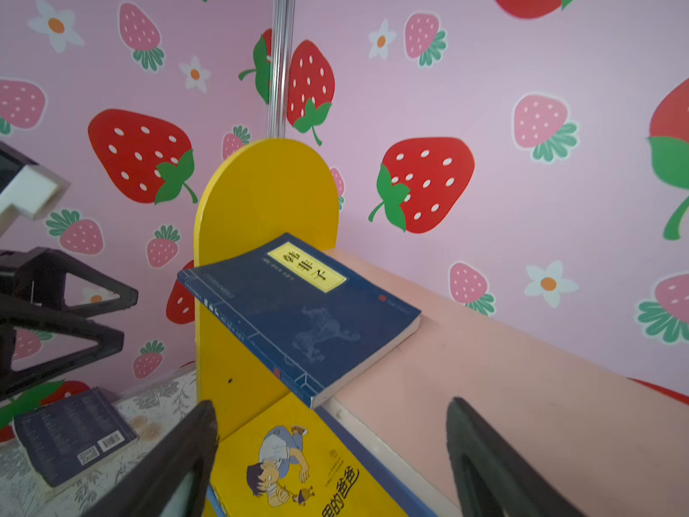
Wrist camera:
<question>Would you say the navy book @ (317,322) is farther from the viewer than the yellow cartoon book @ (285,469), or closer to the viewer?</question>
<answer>closer</answer>
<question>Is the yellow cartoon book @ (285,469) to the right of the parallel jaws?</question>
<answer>no</answer>
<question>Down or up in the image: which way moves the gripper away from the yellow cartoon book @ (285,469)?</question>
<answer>up</answer>
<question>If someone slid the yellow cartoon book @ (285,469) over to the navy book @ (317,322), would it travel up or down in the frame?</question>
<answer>up</answer>
